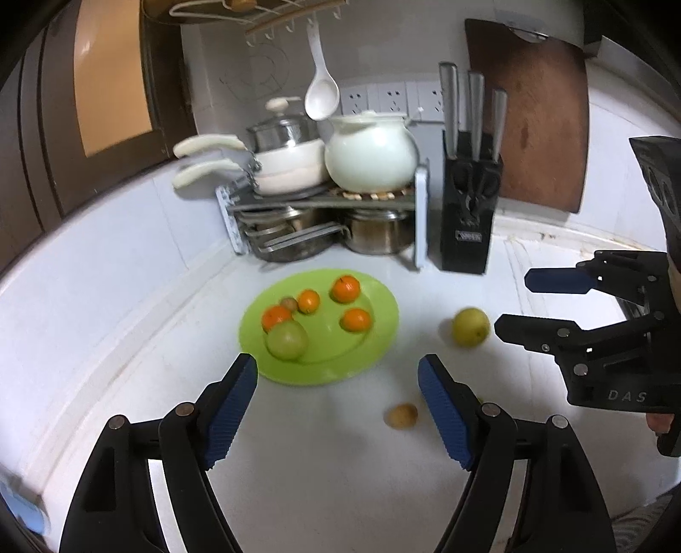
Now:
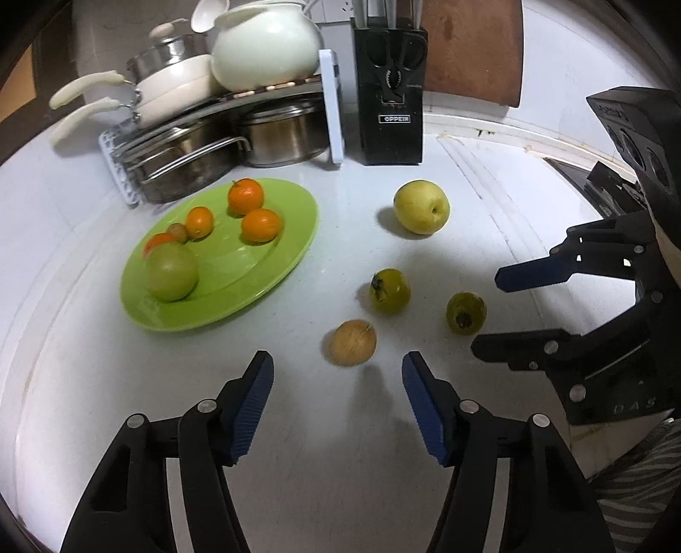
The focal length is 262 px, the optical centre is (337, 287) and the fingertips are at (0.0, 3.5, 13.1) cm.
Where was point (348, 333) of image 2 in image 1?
[402, 411]
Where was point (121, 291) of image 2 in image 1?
[239, 340]
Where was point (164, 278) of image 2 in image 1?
[284, 347]
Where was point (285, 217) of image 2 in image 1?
[375, 316]
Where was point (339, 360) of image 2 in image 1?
[394, 426]
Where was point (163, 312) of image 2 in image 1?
[276, 366]
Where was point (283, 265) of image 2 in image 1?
[370, 357]
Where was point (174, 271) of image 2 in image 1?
[292, 343]
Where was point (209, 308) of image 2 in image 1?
[312, 374]
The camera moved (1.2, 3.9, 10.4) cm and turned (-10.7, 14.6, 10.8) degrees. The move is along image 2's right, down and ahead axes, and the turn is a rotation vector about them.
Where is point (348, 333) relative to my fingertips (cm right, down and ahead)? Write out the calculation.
Same point in image 1: (402, 411)
Lens distortion: too large to triangulate
Estimated depth ≈ 14.2 cm
Right of the camera = (x - centre x) · depth / focal length = (348 - 337) · 14.2 / 262 = 0.6 cm
Down from the camera = (y - centre y) · depth / focal length = (333 - 287) · 14.2 / 262 = 2.5 cm
Offset = (right, down, depth) - fingertips = (0.6, 2.5, 14.2) - (0.0, 3.5, 13.1) = (0.6, -1.0, 1.1) cm
Would closing now pinch that exact spot? maybe
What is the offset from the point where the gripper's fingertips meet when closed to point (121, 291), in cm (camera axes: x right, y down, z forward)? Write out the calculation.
Same point in image 1: (239, 340)
Lens distortion: too large to triangulate
Estimated depth ≈ 19.3 cm
Right of the camera ≈ -21.4 cm
Down from the camera ≈ 0.4 cm
Offset = (right, down, depth) - fingertips = (-21.4, 0.4, 19.3) - (0.0, 3.5, 13.1) = (-21.4, -3.1, 6.2) cm
Would closing now pinch that exact spot? no
